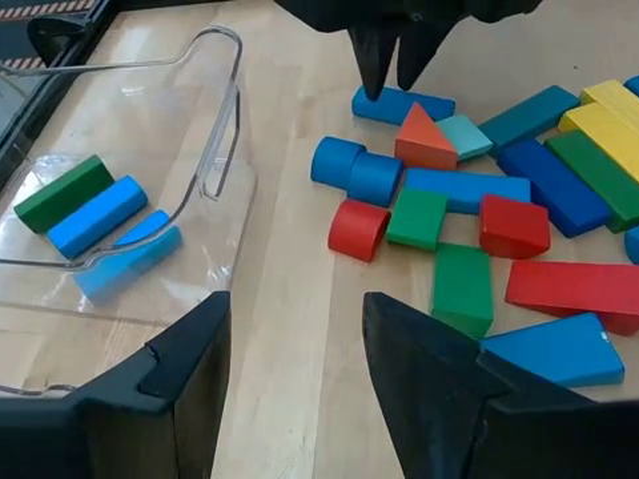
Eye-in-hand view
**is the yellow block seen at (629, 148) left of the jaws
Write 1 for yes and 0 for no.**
0

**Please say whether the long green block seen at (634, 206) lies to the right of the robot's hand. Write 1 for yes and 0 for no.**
1

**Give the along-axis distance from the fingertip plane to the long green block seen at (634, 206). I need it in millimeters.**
140 millimeters

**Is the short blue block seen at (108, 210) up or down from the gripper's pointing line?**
Down

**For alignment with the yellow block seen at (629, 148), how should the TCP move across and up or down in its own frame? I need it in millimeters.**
220 millimeters right; 21 millimeters up

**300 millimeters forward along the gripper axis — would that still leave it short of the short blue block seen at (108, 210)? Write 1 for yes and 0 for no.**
0

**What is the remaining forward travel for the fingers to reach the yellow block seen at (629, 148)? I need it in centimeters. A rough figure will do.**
17 centimeters

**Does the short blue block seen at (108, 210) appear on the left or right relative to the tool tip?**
Left

